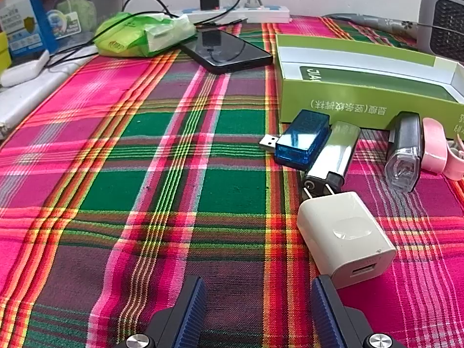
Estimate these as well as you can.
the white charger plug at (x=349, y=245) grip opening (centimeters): 3.3
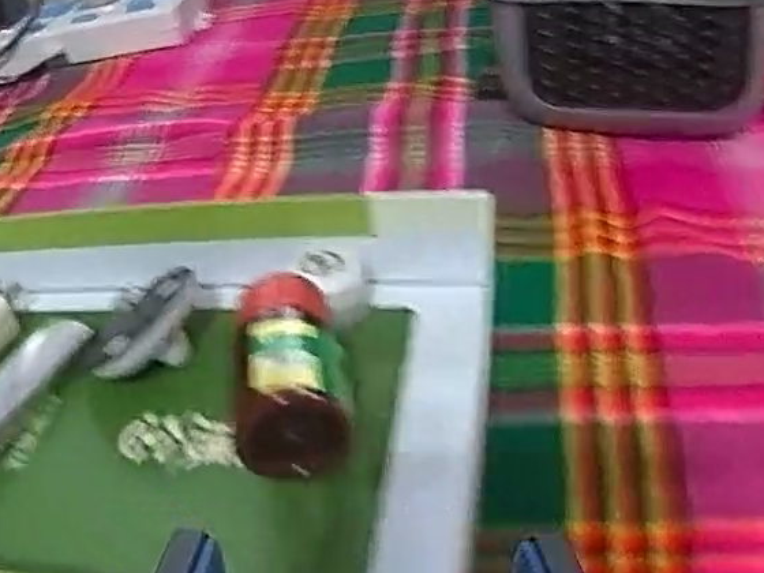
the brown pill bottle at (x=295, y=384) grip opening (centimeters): 2.9
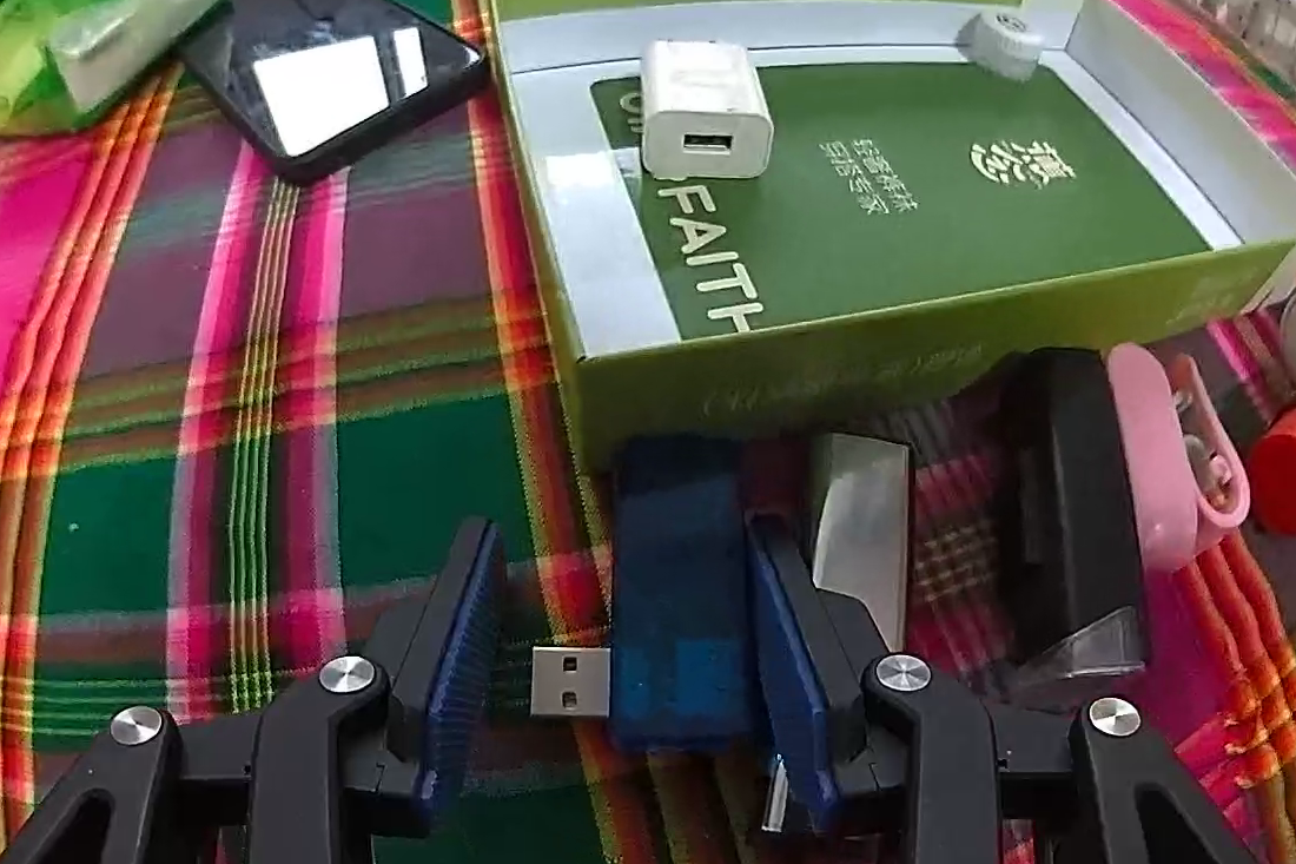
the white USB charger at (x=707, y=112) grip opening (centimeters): 3.1
